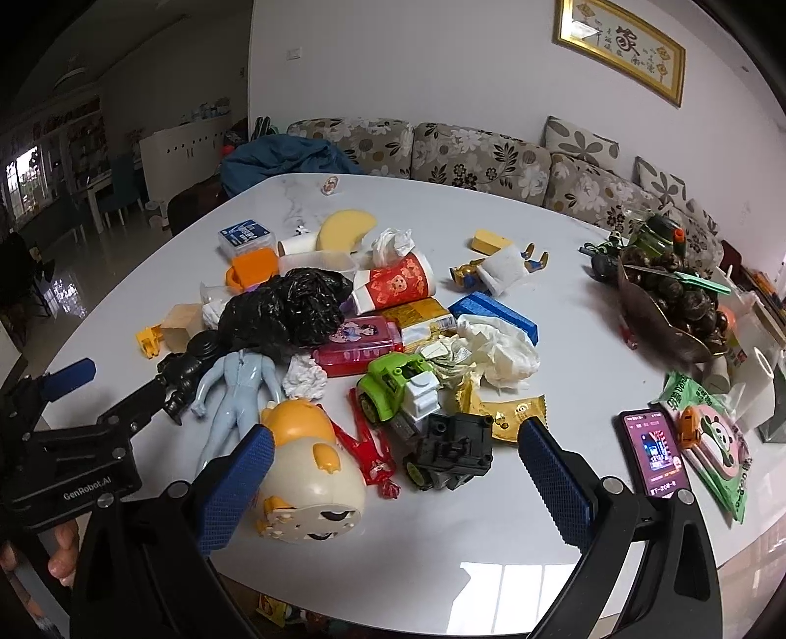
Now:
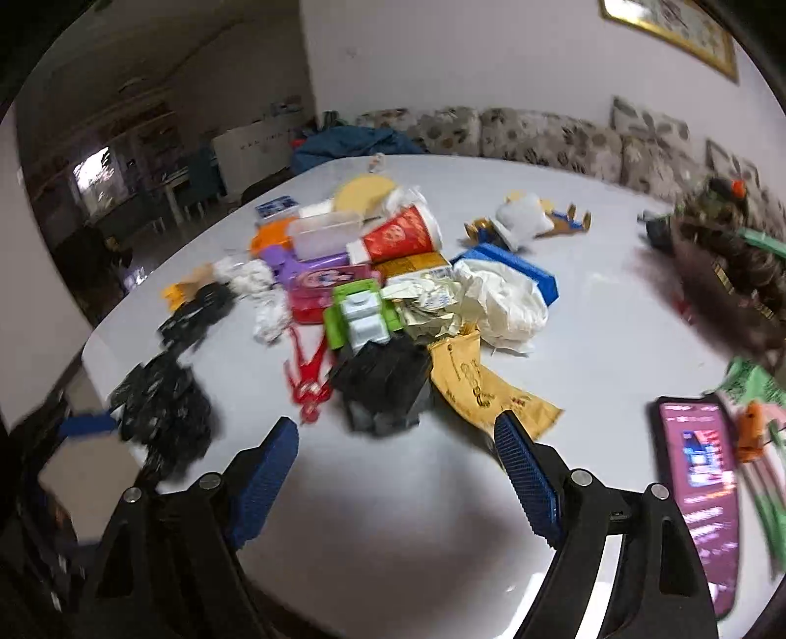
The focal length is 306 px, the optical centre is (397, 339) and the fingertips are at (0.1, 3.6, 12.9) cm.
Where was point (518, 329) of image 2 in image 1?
[519, 372]
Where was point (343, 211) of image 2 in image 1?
[330, 250]
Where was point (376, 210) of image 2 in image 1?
[356, 246]
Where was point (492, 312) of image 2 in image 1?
[498, 361]
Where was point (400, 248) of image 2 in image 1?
[402, 297]
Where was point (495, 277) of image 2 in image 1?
[492, 329]
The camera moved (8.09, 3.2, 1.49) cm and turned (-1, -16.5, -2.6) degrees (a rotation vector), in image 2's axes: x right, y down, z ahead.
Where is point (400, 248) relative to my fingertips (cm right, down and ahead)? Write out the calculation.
Match in image 1: (402, 297)
Lens distortion: small
Without the rotation = (402, 297) rotated by (1, 16.5, 2.6) degrees = (495, 292)
Shift in x = 495 - 400 = 95 px
Pixels from centre = 495 - 397 = 98 px
Depth = (focal length * move right - pixels from centre * move ahead) / shift = (306 * 8.09 - 98 * 1.49) / 95 = (2475.54 - 146.02) / 95 = 2329.52 / 95 = 24.5 cm
Right of the camera ≈ 0.3 cm
Down from the camera ≈ -7.5 cm
From the fingertips = (right, down, depth) - fingertips = (0.3, -7.5, 24.5) - (0.1, 3.6, 12.9) = (0.2, -11.1, 11.6) cm
Is that point where the fingertips would close? no
